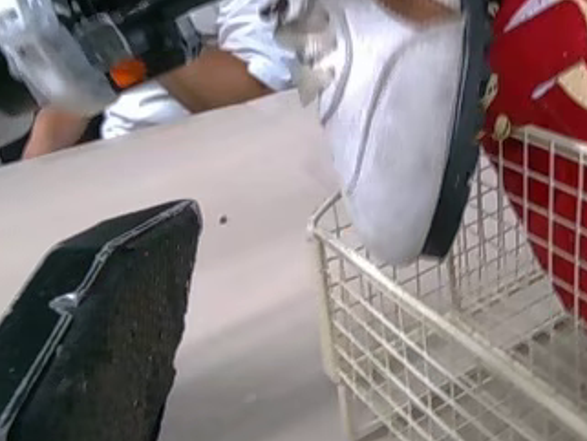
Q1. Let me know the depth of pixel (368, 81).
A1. Around 197 millimetres.

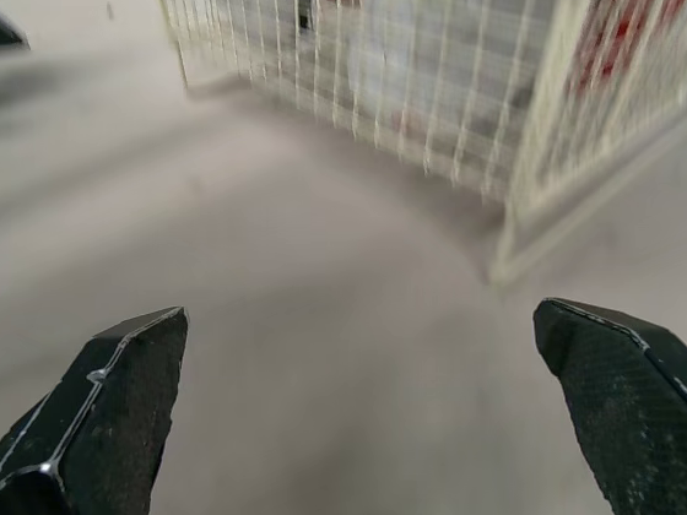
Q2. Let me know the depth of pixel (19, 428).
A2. Around 58 millimetres.

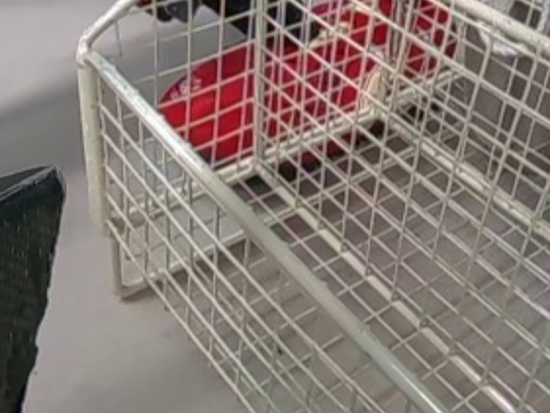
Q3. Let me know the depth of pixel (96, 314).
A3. Around 293 millimetres.

